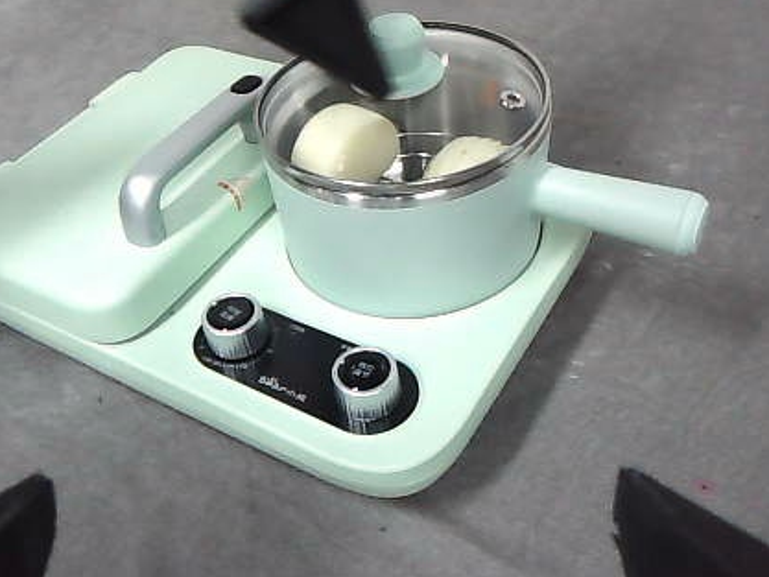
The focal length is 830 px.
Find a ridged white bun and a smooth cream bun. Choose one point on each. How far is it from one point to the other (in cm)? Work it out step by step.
Ridged white bun: pixel (465, 155), depth ≈ 42.9 cm
Smooth cream bun: pixel (343, 144), depth ≈ 46.0 cm
Gap across the image ≈ 6.4 cm
Depth gap = 46.0 - 42.9 = 3.1 cm
Distance = √(gap across the image² + depth gap²) = √(6.4² + 3.1²) = 7.1 cm
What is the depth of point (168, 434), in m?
0.49
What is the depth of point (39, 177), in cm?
53.4
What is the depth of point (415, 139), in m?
0.48
